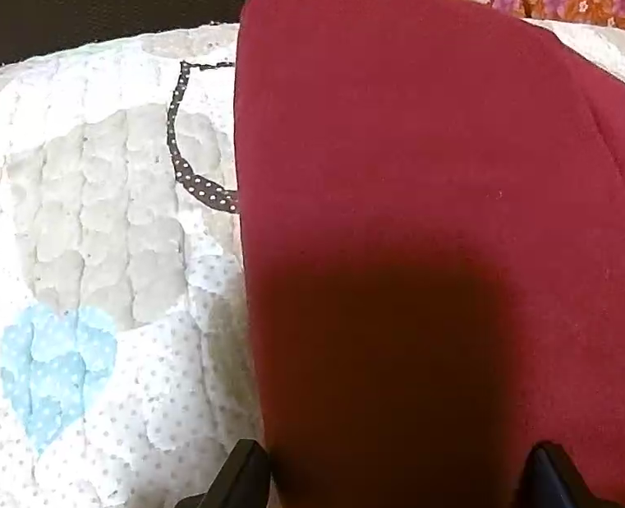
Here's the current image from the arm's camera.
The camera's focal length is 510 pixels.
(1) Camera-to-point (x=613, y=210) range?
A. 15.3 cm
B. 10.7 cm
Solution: A
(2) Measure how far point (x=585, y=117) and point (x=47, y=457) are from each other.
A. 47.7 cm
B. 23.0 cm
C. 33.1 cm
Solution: B
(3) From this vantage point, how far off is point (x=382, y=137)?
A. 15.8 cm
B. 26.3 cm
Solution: A
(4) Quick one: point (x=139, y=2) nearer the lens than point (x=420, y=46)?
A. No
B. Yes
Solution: A
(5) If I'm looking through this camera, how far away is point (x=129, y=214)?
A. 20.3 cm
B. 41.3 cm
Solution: A
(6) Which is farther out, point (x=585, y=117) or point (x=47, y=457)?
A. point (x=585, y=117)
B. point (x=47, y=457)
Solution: A
